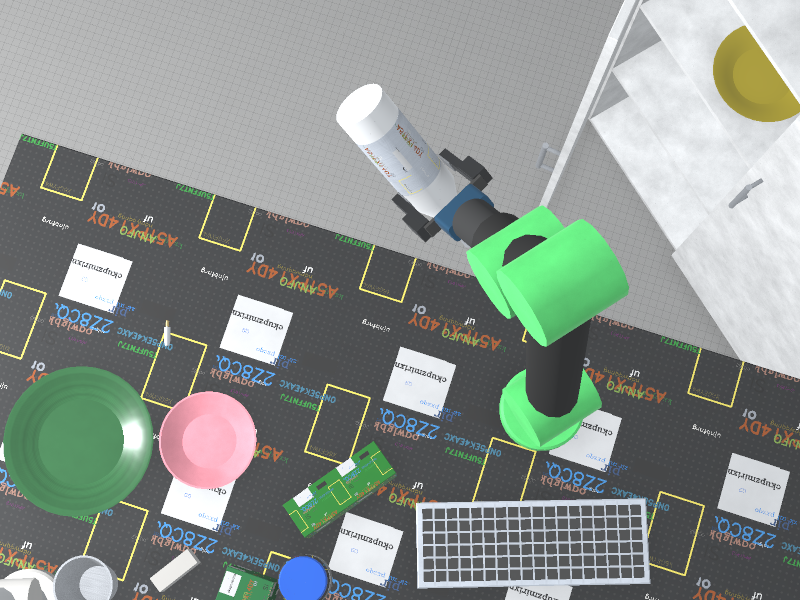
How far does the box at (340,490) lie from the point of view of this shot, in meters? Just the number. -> 1.94
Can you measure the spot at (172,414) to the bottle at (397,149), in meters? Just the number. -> 0.58
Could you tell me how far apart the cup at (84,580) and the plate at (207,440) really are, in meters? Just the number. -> 0.28
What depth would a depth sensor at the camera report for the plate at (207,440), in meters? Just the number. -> 2.05
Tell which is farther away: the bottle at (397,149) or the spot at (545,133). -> spot at (545,133)
